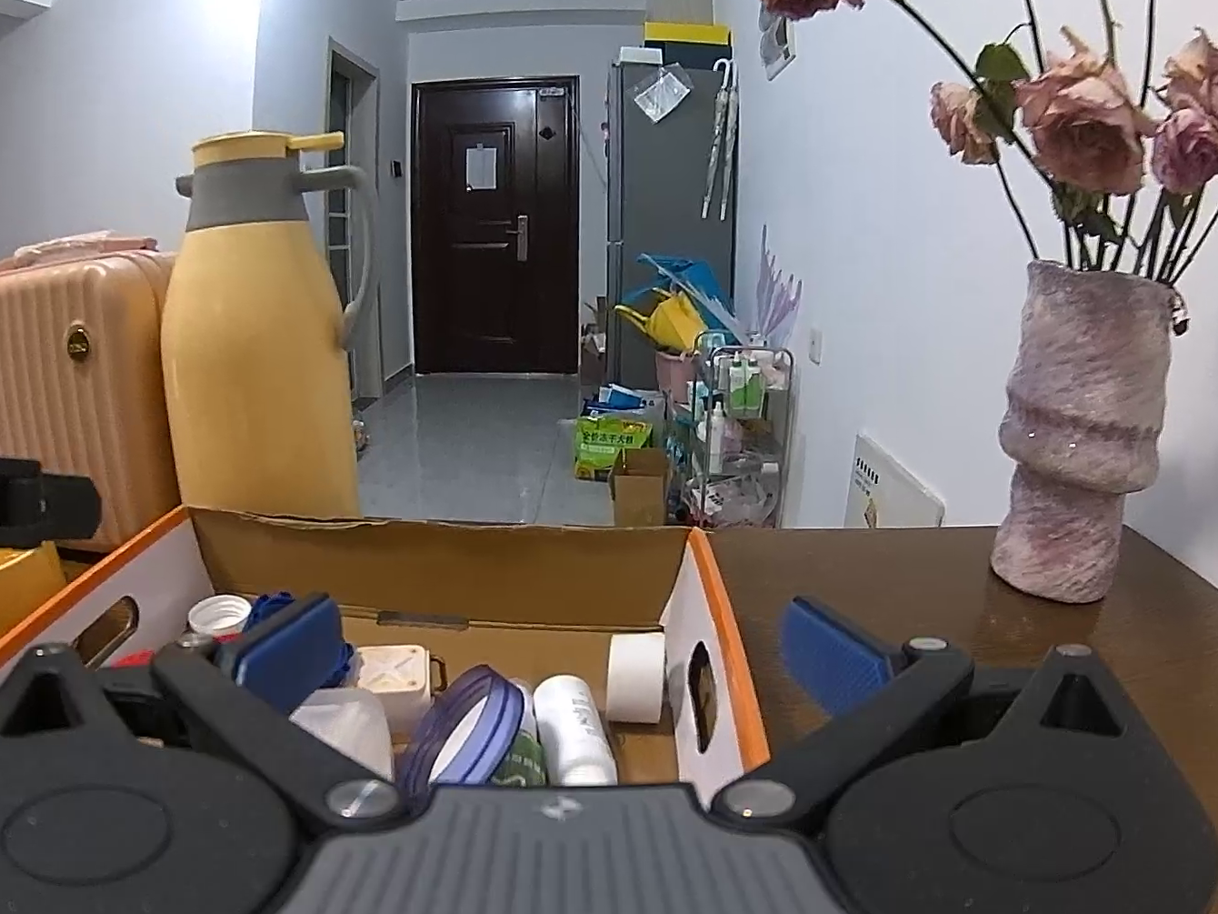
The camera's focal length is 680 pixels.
the white bottle at <574, 738> distance to camera: 10.6 in
the white roll at <634, 657> distance to camera: 11.9 in
the blue-rimmed lid at <468, 730> distance to camera: 9.7 in
